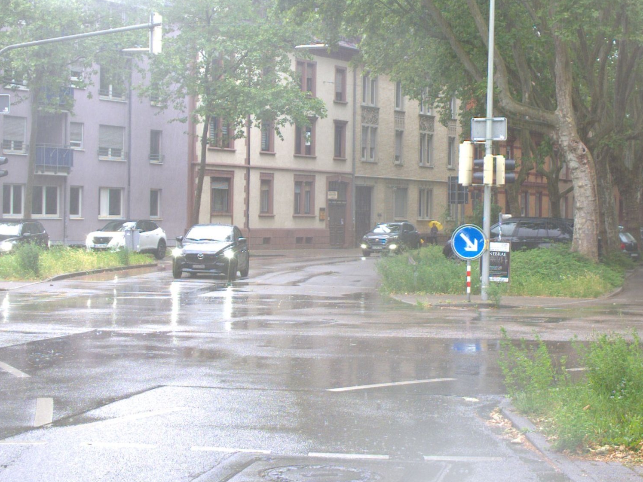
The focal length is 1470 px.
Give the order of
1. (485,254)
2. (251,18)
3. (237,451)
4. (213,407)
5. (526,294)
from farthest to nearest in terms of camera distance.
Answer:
1. (251,18)
2. (526,294)
3. (485,254)
4. (213,407)
5. (237,451)

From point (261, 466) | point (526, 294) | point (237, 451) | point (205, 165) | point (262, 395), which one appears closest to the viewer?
point (261, 466)

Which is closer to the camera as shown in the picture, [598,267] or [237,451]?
[237,451]

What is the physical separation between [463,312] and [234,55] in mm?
49067

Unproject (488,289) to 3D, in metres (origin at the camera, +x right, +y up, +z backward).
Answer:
(3.63, -1.04, -32.08)

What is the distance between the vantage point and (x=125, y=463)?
28.9 ft

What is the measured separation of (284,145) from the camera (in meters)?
79.4

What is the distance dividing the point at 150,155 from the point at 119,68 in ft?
43.2

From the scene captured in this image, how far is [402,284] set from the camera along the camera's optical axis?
32.8 metres

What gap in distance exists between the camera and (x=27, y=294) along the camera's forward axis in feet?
98.7

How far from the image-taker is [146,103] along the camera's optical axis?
6901cm

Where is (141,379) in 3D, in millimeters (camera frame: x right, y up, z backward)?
(-1558, -1194, -12739)

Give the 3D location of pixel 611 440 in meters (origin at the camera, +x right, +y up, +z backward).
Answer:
(1.87, -1.27, -9.52)

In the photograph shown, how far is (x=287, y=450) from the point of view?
939cm

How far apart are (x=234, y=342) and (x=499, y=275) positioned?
1429 centimetres

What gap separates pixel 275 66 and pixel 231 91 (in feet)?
18.0

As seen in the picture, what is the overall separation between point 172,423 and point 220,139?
57073 mm

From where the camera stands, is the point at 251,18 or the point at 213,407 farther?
the point at 251,18

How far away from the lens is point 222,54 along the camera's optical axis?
62.9 m

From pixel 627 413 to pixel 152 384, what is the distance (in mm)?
4115

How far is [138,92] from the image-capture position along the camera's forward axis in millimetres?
56119

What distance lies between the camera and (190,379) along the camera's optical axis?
42.2 ft
